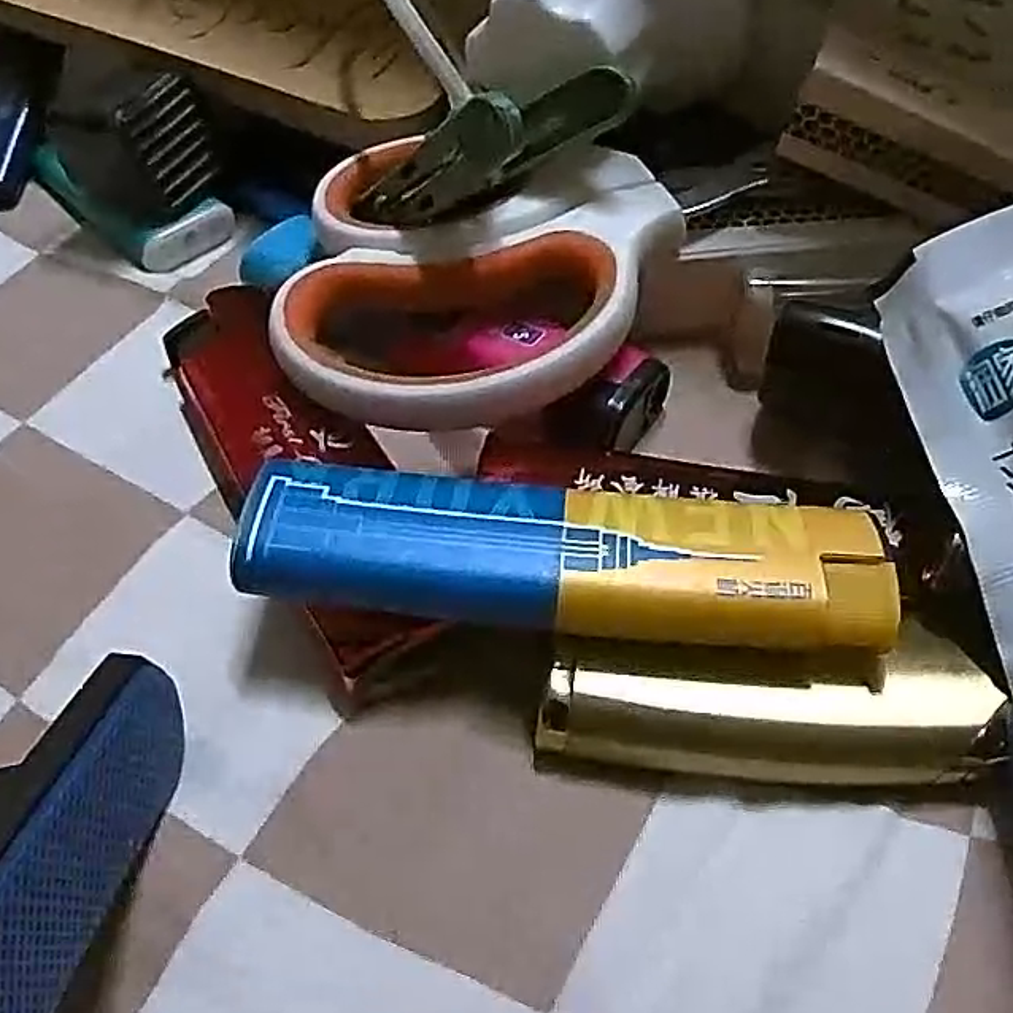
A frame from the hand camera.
The estimated length of the blue-and-yellow lighter at pixel <586, 562> is 7.8 cm.
The depth of the blue-and-yellow lighter at pixel <586, 562> is 11.0 cm.
From the viewpoint of this photo, the gold lighter at pixel <912, 713> is 10.8 cm away.
